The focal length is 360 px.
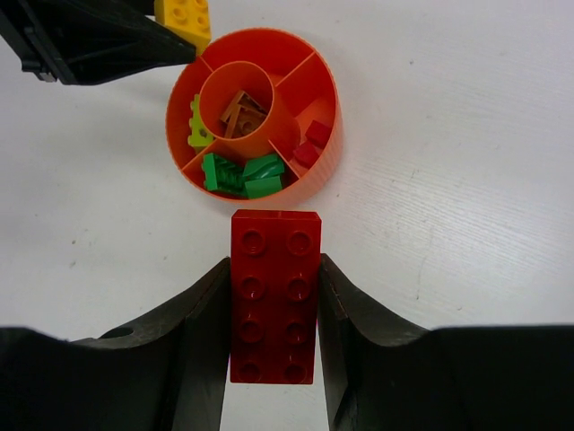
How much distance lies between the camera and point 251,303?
125 millimetres

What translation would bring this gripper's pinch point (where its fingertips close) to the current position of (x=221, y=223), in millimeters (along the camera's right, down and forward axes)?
(-68, -14, 237)

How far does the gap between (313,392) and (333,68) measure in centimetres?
33.1

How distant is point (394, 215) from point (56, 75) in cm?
29.0

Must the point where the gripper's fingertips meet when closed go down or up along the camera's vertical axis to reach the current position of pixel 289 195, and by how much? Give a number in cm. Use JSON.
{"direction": "up", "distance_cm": 3.8}

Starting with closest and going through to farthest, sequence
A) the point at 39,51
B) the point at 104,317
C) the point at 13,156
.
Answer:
1. the point at 39,51
2. the point at 104,317
3. the point at 13,156

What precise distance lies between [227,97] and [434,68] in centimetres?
20.8

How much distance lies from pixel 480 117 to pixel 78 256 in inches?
18.47

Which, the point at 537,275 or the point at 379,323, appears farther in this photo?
the point at 537,275

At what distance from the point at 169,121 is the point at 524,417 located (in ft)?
1.054

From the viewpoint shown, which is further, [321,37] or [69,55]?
[321,37]

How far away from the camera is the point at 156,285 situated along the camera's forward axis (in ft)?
1.304

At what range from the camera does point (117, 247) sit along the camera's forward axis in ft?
1.359

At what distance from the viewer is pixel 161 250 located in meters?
0.400

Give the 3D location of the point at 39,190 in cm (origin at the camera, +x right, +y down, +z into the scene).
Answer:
(-32.2, -3.5, 45.1)

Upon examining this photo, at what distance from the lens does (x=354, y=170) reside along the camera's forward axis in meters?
0.358

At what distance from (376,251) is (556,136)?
0.631 feet

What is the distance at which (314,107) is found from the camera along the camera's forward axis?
34.6 cm

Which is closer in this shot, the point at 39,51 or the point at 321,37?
the point at 39,51

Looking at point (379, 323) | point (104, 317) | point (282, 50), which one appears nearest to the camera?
point (379, 323)

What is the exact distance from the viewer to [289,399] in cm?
35.0

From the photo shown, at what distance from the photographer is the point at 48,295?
0.431 m

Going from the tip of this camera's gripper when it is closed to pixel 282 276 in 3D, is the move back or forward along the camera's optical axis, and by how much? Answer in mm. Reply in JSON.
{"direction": "back", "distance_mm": 25}

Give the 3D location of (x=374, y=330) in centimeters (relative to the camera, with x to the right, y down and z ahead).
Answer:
(1.7, 2.3, 7.2)

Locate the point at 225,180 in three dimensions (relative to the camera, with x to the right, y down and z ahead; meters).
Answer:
(-0.055, -0.032, 0.310)

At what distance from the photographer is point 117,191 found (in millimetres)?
422

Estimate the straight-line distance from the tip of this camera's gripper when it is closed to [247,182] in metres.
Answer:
0.163
